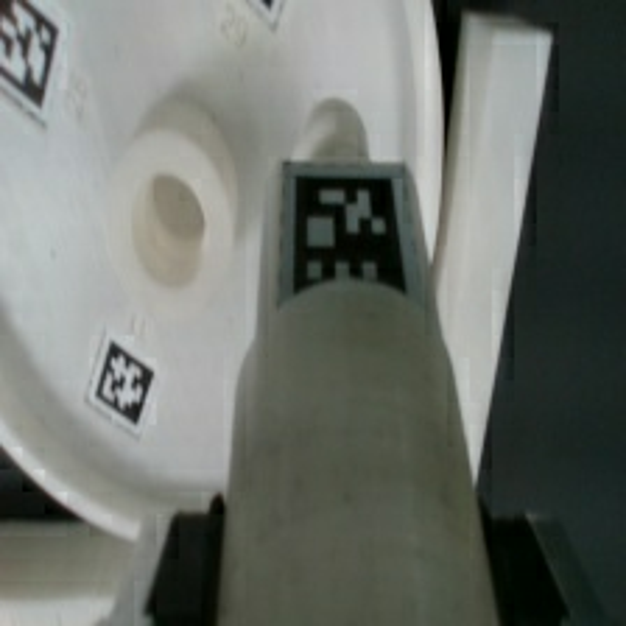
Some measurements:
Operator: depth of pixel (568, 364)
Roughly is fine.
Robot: 22 cm
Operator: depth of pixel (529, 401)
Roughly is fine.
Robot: 23 cm
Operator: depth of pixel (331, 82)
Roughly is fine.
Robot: 17 cm
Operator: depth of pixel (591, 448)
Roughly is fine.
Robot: 24 cm
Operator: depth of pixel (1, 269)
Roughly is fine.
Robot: 18 cm
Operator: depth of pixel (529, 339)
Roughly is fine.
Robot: 22 cm
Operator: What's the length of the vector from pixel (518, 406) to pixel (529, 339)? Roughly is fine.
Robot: 2 cm
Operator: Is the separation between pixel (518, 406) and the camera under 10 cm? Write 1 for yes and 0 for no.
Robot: 0
